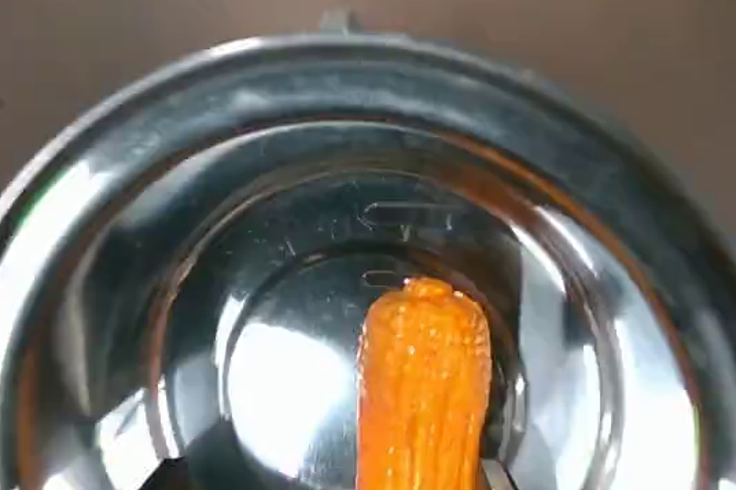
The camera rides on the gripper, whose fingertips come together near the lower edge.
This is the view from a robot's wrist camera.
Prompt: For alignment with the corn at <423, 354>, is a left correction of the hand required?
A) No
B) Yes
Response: A

